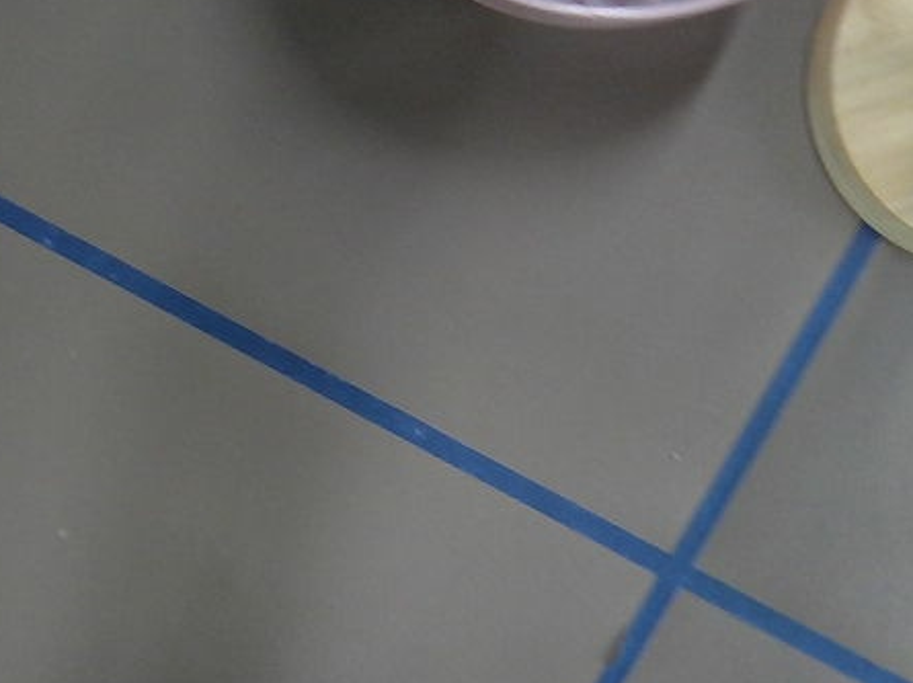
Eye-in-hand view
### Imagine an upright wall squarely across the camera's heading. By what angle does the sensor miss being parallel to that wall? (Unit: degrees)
84°

